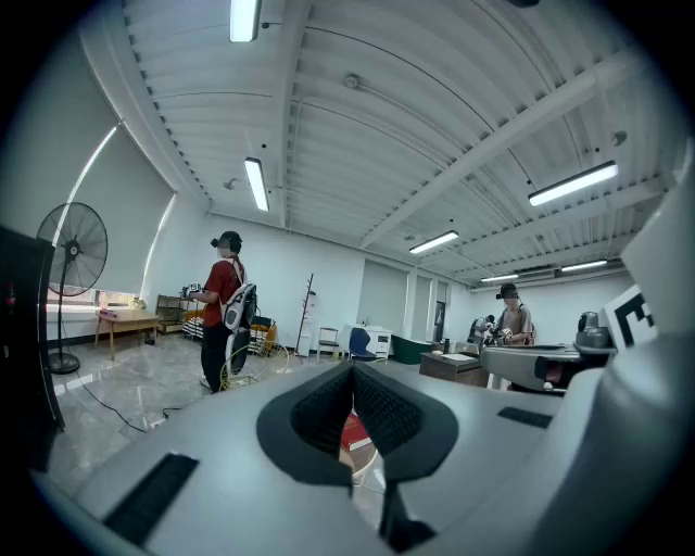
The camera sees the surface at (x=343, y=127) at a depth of 1.36 m.
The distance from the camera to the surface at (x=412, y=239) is 2.97 m.
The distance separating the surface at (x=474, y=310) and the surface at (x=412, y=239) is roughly 4.52 m.
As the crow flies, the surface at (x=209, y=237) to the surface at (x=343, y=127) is 3.65 m.
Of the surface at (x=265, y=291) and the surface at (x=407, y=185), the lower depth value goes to the surface at (x=407, y=185).
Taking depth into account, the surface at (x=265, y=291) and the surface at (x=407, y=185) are 3.36 m apart.
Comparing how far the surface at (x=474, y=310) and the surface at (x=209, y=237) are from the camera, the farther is the surface at (x=474, y=310).
